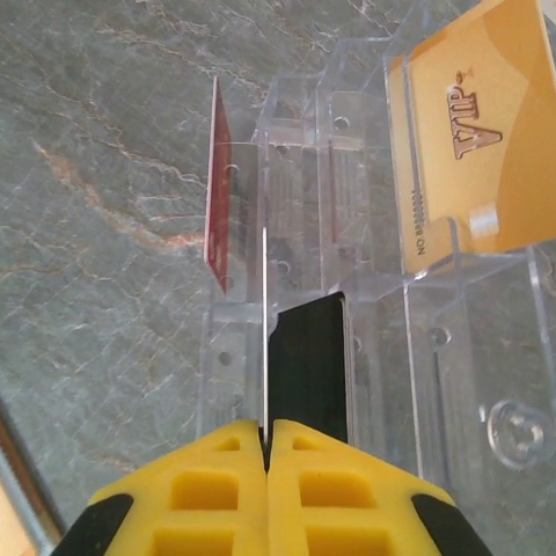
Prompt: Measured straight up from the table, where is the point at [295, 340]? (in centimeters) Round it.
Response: 5 centimetres

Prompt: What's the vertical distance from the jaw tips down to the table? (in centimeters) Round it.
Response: 12 centimetres

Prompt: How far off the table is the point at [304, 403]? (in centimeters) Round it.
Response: 6 centimetres

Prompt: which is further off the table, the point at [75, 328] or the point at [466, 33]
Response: the point at [466, 33]

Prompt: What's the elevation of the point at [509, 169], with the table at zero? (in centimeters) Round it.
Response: 9 centimetres

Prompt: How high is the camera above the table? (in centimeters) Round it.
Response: 22 centimetres

